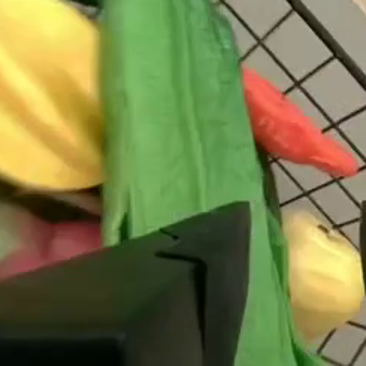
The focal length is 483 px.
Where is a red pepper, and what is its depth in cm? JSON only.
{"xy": [293, 132], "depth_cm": 22.5}
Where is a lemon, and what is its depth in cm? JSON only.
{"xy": [323, 272], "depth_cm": 24.0}
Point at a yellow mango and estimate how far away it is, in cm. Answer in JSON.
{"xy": [18, 73], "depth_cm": 19.0}
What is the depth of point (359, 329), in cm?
33.7
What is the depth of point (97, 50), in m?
0.196
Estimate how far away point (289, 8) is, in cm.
36.5
